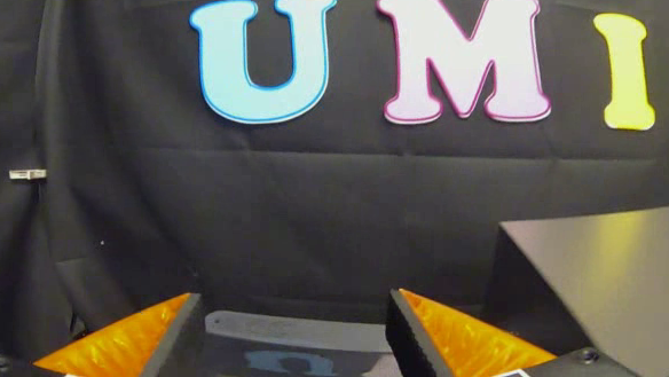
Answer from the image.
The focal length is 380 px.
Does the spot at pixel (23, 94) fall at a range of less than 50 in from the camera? yes
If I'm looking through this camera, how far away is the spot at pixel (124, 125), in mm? 797
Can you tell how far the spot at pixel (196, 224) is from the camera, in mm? 825
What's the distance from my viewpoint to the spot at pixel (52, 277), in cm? 84.8
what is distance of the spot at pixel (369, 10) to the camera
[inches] 26.9
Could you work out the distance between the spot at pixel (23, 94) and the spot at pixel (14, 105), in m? 0.048
